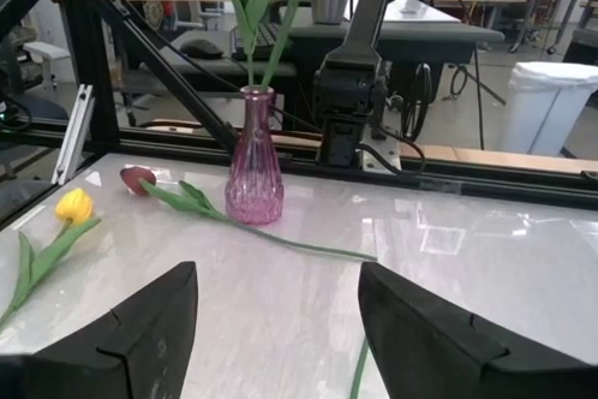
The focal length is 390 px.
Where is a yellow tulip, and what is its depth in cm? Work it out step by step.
Position in the image: (75, 206)
Endpoints: (64, 219), (88, 195)
Apparent size = √((88 - 64)² + (219 - 195)²) = 34 px
Real size ≈ 3.7 cm
Distance from the camera = focal length × real size / apparent size = 390 × 3.7 / 34 = 42.4 cm
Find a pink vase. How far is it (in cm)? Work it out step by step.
Position in the image: (253, 188)
Endpoints: (254, 87), (254, 224)
Apparent size = 224 - 87 = 137 px
Real size ≈ 15.5 cm
Distance from the camera = focal length × real size / apparent size = 390 × 15.5 / 137 = 44.1 cm
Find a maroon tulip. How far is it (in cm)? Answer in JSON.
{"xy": [136, 172], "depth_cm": 51.0}
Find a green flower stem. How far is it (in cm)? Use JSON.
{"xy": [5, 316], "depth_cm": 33.0}
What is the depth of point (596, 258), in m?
0.409
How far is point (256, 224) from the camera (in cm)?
46.3
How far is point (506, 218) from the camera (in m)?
0.483
